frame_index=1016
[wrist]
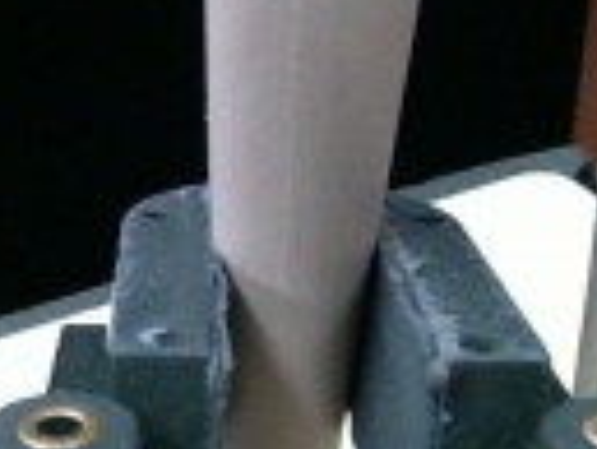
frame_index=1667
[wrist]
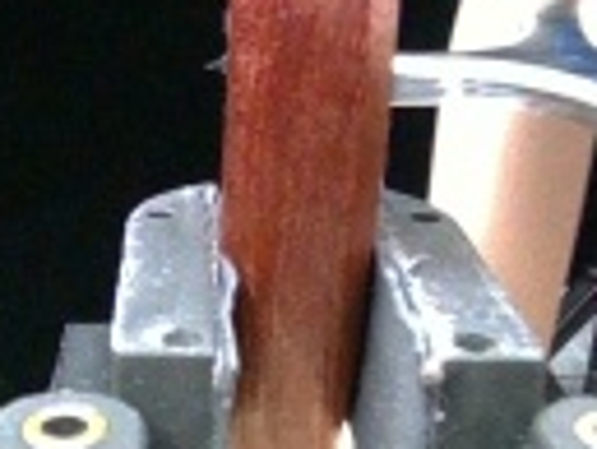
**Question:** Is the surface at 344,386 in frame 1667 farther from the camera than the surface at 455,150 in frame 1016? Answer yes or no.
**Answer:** no

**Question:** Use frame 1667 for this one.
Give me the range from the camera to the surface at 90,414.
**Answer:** 2.9 in

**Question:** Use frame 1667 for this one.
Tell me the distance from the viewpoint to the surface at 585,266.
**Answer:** 60.5 in

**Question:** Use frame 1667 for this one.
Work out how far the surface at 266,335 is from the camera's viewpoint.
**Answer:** 3.6 in

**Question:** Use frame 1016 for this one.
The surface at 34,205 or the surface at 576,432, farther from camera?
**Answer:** the surface at 34,205

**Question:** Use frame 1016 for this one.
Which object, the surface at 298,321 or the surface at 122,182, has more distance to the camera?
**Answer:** the surface at 122,182

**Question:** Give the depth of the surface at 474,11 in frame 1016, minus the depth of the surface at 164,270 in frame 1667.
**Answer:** 47.9 in

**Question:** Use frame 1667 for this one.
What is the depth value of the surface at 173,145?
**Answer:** 46.0 in

